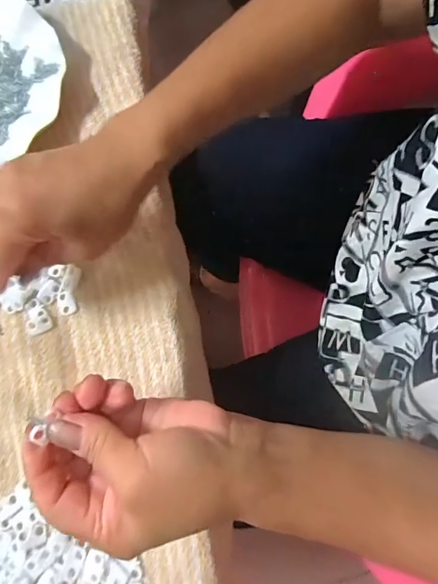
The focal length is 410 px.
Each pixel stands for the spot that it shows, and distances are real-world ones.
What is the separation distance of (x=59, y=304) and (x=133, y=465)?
15.5cm

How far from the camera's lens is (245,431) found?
0.778 feet

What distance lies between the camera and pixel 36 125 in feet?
1.042

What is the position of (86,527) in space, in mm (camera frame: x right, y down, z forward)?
(-68, 116, 214)

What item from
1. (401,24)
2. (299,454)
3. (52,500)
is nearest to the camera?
(52,500)

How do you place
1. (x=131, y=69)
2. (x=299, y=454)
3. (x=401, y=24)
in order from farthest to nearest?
(x=131, y=69) → (x=401, y=24) → (x=299, y=454)

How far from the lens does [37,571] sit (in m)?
0.279

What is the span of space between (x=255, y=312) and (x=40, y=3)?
0.393m

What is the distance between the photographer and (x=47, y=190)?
0.207m

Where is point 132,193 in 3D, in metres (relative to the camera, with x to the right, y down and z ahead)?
(-0.049, -0.056, 0.224)

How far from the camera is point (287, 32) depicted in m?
0.225

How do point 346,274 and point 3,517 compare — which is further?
point 346,274

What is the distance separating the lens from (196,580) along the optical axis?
28.7cm

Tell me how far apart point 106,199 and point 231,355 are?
0.596 metres

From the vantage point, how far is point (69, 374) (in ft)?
1.000

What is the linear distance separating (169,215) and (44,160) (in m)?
0.167

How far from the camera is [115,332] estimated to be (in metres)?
0.310

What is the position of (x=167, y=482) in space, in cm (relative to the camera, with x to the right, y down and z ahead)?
(-2.5, 8.7, 19.9)

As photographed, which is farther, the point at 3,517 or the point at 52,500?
the point at 3,517

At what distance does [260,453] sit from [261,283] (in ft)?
1.001

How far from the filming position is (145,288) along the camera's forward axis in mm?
316

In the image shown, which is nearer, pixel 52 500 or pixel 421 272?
pixel 52 500

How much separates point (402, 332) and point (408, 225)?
0.287 ft
